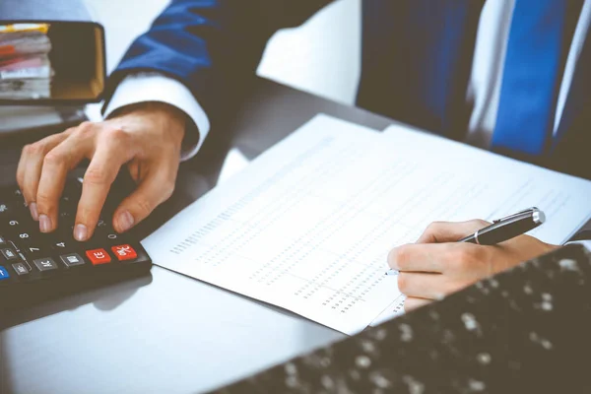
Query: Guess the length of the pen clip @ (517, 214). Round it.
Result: around 3 cm
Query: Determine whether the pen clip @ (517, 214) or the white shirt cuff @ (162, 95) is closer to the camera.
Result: the pen clip
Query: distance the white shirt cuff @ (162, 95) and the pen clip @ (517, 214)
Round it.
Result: around 38 cm
